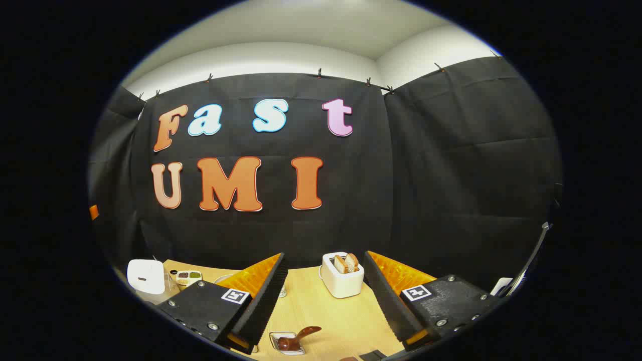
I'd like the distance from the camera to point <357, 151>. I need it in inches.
34.7 in

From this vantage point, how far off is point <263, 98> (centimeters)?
72.8 cm

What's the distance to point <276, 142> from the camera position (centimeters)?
76.7 cm

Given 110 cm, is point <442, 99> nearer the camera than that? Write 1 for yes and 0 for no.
1

